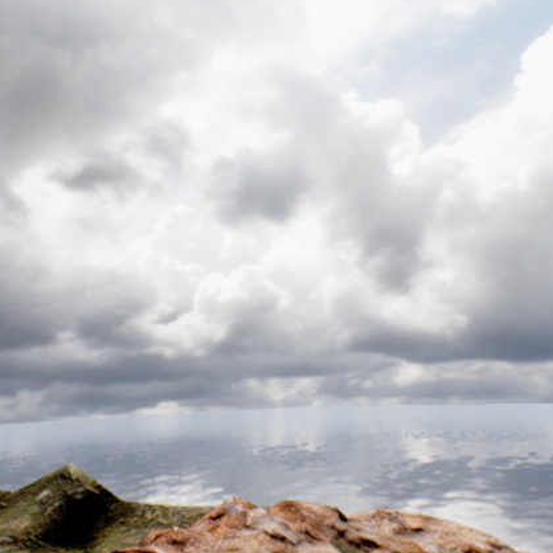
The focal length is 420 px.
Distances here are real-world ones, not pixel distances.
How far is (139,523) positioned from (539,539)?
233ft

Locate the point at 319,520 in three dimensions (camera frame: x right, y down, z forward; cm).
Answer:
(277, 1760, 3493)

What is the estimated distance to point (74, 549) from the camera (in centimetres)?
3114

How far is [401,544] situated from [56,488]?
90.2 feet

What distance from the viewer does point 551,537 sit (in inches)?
3082

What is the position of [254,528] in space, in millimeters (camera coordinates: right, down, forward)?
(-1661, 14760, 28028)

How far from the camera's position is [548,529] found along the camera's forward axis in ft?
269

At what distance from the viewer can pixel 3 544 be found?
28.7m

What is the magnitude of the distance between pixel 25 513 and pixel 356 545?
24379 mm

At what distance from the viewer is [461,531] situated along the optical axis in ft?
139

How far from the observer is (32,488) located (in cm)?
3577

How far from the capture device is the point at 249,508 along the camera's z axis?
30.7 meters

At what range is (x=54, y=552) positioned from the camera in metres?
30.1

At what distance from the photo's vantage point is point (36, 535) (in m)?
30.9

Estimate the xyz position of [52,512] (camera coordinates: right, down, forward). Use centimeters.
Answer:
(-1705, 1713, 3303)

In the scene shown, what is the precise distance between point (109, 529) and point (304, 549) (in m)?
14.7

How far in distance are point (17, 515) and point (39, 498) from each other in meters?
1.61
